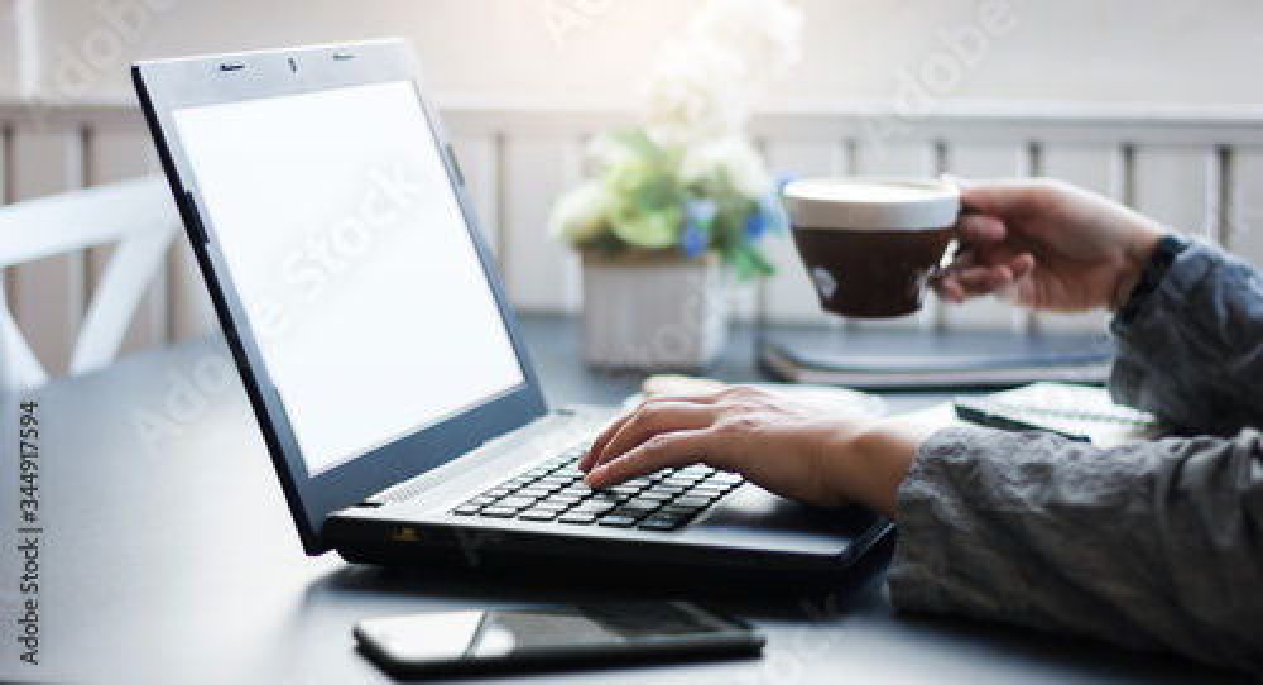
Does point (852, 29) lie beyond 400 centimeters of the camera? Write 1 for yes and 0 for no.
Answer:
0
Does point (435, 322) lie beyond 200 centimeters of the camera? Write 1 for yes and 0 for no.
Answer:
0
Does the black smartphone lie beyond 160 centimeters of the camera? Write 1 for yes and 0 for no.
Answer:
0
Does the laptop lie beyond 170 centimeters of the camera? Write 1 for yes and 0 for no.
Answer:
0
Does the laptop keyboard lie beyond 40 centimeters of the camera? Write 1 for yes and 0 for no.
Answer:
1
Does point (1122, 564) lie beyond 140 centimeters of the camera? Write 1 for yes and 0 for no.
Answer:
0
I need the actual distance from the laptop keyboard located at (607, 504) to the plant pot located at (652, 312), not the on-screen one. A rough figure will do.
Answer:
About 51 centimeters
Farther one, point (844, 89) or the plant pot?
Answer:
Point (844, 89)
